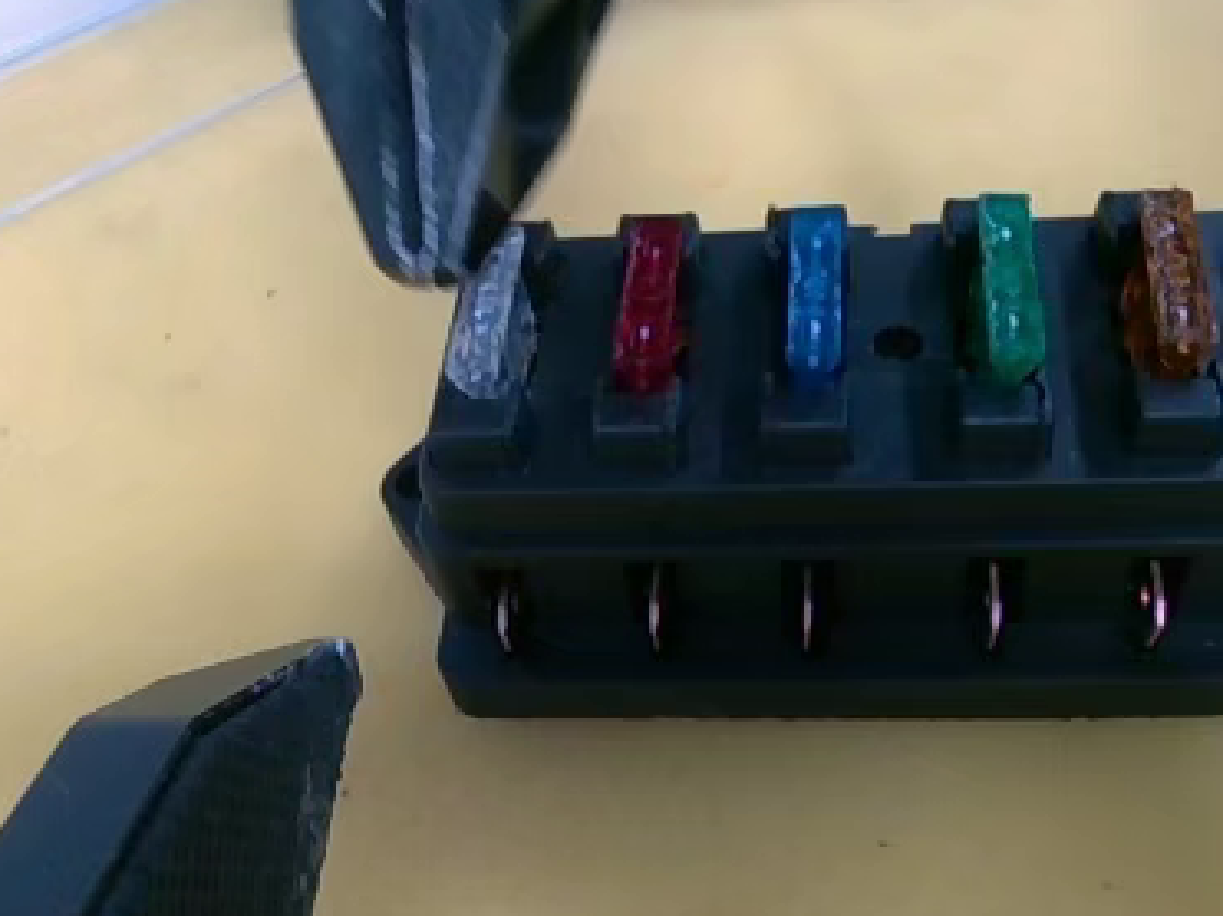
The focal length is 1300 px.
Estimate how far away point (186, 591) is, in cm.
15.6
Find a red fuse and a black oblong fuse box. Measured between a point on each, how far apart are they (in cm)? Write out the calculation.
Red fuse: at (651, 337), depth ≈ 12.5 cm
Black oblong fuse box: at (993, 459), depth ≈ 12.1 cm
Gap across the image ≈ 3.4 cm
Depth gap = 12.5 - 12.1 = 0.4 cm
Total distance = √(gap across the image² + depth gap²) = √(3.4² + 0.4²) = 3.4 cm
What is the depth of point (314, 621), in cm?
15.2
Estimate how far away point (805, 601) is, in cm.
13.0
